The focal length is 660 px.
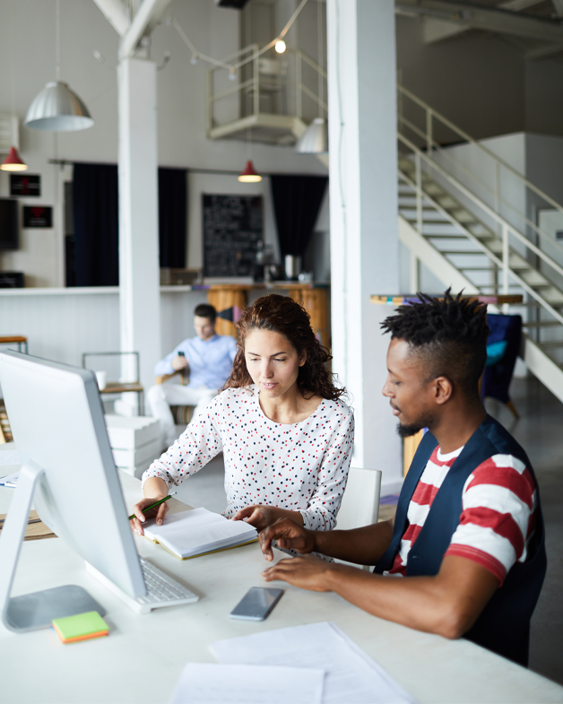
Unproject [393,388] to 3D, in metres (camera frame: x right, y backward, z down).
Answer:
(0.21, -1.24, 0.07)

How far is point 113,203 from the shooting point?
26.3 feet

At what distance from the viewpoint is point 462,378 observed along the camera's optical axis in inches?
47.3

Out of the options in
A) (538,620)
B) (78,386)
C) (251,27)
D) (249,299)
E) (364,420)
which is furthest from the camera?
(251,27)

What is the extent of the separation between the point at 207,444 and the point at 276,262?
7.50 m

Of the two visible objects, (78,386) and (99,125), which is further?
(99,125)

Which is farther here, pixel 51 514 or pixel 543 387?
pixel 543 387

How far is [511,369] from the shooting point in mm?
5125

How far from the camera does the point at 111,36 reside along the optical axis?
7.98 m

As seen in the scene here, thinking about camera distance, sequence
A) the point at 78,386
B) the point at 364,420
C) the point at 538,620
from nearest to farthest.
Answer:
the point at 78,386, the point at 538,620, the point at 364,420

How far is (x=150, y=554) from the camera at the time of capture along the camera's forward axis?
4.48 feet

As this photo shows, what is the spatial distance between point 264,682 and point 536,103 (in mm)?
10913

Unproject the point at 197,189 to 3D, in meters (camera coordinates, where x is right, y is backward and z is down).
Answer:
(-1.10, -8.66, -2.13)

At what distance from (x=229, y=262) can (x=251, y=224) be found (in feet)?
2.03

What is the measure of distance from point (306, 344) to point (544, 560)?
2.86 ft

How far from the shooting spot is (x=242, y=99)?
8922mm

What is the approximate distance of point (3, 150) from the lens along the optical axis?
741 centimetres

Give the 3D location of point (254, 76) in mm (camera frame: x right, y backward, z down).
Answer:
(-358, -8664, -3608)

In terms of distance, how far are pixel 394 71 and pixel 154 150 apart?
2995mm

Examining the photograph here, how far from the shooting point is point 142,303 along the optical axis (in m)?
6.01

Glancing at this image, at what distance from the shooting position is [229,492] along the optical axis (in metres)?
1.84

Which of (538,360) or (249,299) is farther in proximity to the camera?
(249,299)

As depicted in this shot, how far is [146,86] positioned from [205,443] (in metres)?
5.00
